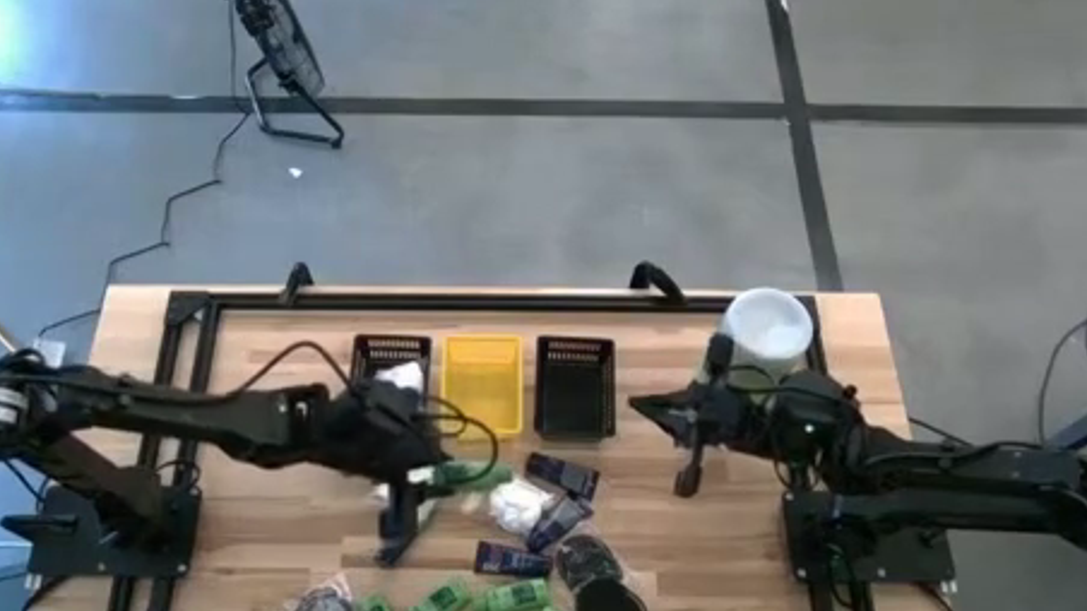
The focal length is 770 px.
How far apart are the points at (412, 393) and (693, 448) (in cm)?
33.4
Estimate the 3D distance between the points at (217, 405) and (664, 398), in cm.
48.6
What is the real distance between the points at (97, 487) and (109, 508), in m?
0.058
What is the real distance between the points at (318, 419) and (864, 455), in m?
0.581
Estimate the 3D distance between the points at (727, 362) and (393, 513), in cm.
41.4
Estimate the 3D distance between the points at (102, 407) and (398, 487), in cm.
33.3
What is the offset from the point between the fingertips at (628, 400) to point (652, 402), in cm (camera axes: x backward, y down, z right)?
0.8, 0.3, 2.6
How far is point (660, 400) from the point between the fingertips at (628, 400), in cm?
3.6
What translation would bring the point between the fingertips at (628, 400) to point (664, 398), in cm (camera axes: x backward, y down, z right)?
1.6, -0.2, 3.8
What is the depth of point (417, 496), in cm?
88.9
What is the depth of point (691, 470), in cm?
83.9
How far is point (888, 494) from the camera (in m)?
0.897
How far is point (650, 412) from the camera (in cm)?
87.6
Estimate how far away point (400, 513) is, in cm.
86.2
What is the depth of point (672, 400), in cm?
87.2
